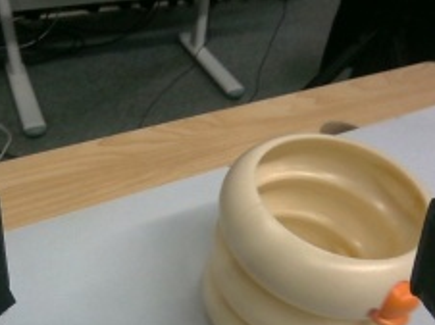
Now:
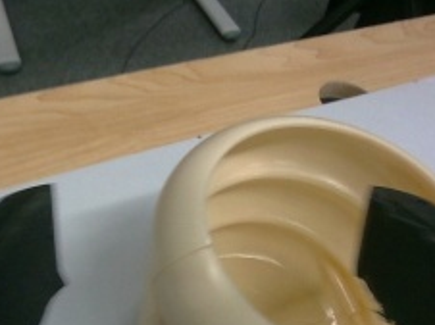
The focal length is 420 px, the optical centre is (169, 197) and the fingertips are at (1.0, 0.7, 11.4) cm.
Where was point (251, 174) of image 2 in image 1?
[280, 175]
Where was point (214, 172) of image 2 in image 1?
[257, 165]
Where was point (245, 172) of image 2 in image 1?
[276, 174]
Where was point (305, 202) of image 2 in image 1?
[319, 200]
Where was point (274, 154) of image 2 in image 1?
[294, 162]
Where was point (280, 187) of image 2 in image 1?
[300, 188]
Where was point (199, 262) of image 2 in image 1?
[257, 213]
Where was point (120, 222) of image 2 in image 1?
[176, 228]
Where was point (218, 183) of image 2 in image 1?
[259, 180]
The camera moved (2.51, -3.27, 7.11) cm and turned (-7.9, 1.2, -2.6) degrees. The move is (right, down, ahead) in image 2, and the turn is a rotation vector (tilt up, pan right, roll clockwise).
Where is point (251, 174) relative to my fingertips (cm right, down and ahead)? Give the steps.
Same point in image 1: (280, 175)
Lens distortion: small
With the camera's turn undone = (280, 175) rotated by (7.9, -1.2, 2.6) degrees = (275, 121)
Parallax in y = 121 - 174 = -53 px
Pixels from centre = 121 - 197 = -76 px
Depth = (focal length × move down - pixels from centre × move ahead) / parallax = (420 × (-3.27) - (-76) × 7.11) / (-53) = (-1373.4 - (-540.36)) / (-53) = -833.04 / (-53) = 15.7 cm
Right of the camera = (x - centre x) × depth / focal length = (251 - 169) × 15.7 / 420 = 3.1 cm
Down from the camera = (y - centre y) × depth / focal length = (174 - 197) × 15.7 / 420 = -0.9 cm
Offset = (right, down, depth) - fingertips = (3.1, -0.9, 15.7) - (1.0, 0.7, 11.4) = (2.1, -1.6, 4.3) cm
Between the fingers? no
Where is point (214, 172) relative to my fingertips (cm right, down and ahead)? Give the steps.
Same point in image 1: (257, 165)
Lens distortion: small
With the camera's turn undone = (257, 165) rotated by (7.9, -1.2, 2.6) degrees = (252, 110)
Parallax in y = 110 - 172 = -62 px
Pixels from centre = 110 - 197 = -87 px
Depth = (focal length × move down - pixels from centre × move ahead) / parallax = (420 × (-3.27) - (-87) × 7.11) / (-62) = (-1373.4 - (-618.57)) / (-62) = -754.83 / (-62) = 12.2 cm
Right of the camera = (x - centre x) × depth / focal length = (214 - 169) × 12.2 / 420 = 1.3 cm
Down from the camera = (y - centre y) × depth / focal length = (172 - 197) × 12.2 / 420 = -0.7 cm
Offset = (right, down, depth) - fingertips = (1.3, -0.7, 12.2) - (1.0, 0.7, 11.4) = (0.3, -1.4, 0.8) cm
Between the fingers? maybe
